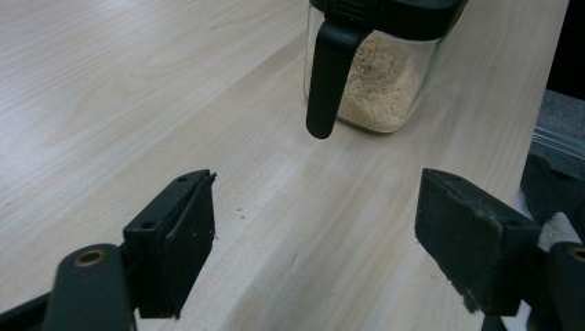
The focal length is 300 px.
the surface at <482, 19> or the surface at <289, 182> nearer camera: the surface at <289, 182>
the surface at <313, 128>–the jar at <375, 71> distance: 0.045 m
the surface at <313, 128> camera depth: 0.159 m
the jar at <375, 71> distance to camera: 0.157 m
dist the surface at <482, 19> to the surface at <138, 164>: 0.334 m
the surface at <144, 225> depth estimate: 0.065 m
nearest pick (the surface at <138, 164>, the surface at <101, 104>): the surface at <138, 164>
